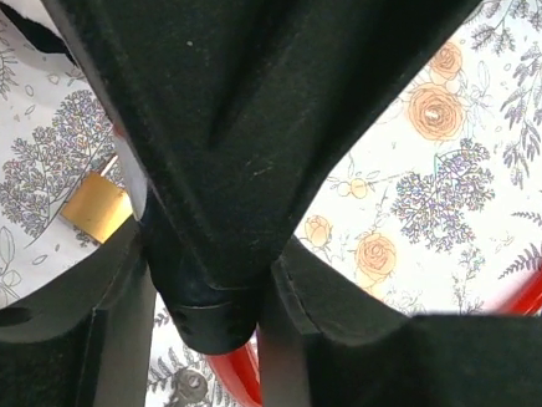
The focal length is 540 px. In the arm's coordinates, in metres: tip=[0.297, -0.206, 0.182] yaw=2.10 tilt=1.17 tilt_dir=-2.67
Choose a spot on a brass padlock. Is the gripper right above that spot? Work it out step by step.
Brass padlock: pixel (97, 208)
Going straight down, the gripper lands at: (207, 212)
Offset right in the image ~ -0.044 m
Offset up in the image ~ 0.027 m
Image right, in the arm's axes = (cos(yaw), sin(yaw)) = (cos(2.10), sin(2.10)) = (-0.505, 0.863)
Image up, in the arm's axes = (-sin(yaw), cos(yaw)) = (-0.863, -0.505)
Move = offset right * image right + offset up * image up = -0.044 * (-0.505, 0.863) + 0.027 * (-0.863, -0.505) = (-0.001, -0.052) m
Target = tip + move = (0.297, -0.206) + (-0.001, -0.052) = (0.296, -0.258) m
Length of the move = sqrt((-0.001)**2 + (-0.052)**2) = 0.052 m
Lined up (within 0.02 m)? 0.052 >= 0.02, so no
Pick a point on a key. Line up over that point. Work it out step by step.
Key: pixel (188, 381)
Going straight down, the gripper lands at: (207, 212)
Offset right in the image ~ 0.010 m (measured in the arm's xy plane; from this camera angle, the point appears left of the landing spot)
Offset up in the image ~ -0.066 m
Image right, in the arm's axes = (cos(yaw), sin(yaw)) = (cos(2.10), sin(2.10)) = (-0.505, 0.863)
Image up, in the arm's axes = (-sin(yaw), cos(yaw)) = (-0.863, -0.505)
Move = offset right * image right + offset up * image up = 0.010 * (-0.505, 0.863) + (-0.066) * (-0.863, -0.505) = (0.052, 0.042) m
Target = tip + move = (0.297, -0.206) + (0.052, 0.042) = (0.349, -0.164) m
Length of the move = sqrt(0.052**2 + 0.042**2) = 0.067 m
Lined up already (within 0.02 m)? 0.067 >= 0.02, so no
